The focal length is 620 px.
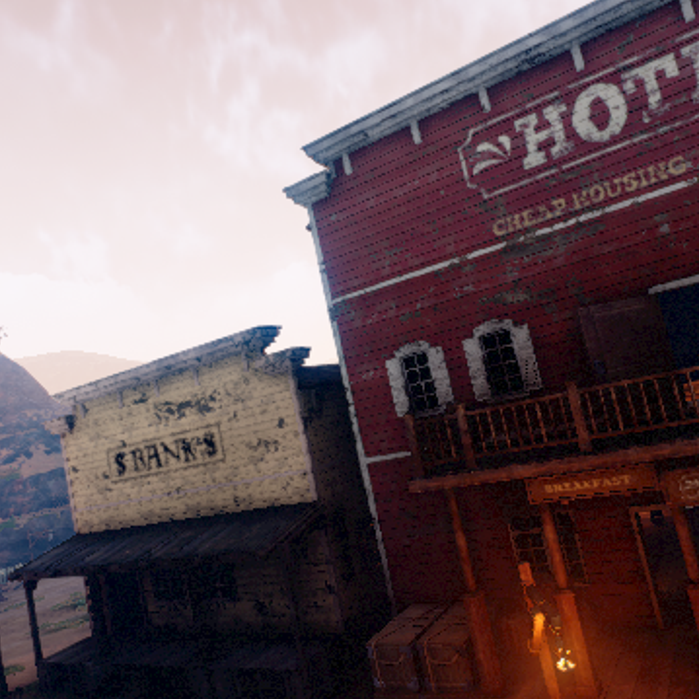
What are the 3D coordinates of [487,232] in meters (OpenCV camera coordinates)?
(3.03, -2.55, 13.42)

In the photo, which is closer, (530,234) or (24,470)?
(530,234)

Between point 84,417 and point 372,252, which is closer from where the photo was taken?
point 372,252

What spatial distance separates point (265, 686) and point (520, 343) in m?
9.70

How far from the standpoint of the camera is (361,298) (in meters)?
15.1

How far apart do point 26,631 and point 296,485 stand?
19457 millimetres

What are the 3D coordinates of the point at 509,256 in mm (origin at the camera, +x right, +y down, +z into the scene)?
(3434, -2007, 13170)

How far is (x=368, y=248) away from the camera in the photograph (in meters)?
15.0

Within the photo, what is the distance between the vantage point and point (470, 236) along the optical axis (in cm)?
1362

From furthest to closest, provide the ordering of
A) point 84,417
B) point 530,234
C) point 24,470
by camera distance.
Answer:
point 24,470 → point 84,417 → point 530,234

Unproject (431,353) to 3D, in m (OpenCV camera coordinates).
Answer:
(1.89, 0.07, 14.12)

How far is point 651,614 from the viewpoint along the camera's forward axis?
1184 cm

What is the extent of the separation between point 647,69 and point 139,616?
21.0m

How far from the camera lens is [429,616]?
12.8 m

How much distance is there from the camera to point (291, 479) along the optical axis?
639 inches

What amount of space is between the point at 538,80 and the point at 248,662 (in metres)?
14.6

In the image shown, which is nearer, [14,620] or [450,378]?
[450,378]

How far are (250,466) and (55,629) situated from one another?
16.5m

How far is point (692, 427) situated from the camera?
9.35 meters

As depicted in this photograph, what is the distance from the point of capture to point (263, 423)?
1672 centimetres

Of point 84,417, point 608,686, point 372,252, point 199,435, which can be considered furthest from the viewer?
point 84,417

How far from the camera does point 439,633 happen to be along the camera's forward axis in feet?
38.7

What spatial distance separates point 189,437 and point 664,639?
1275 cm
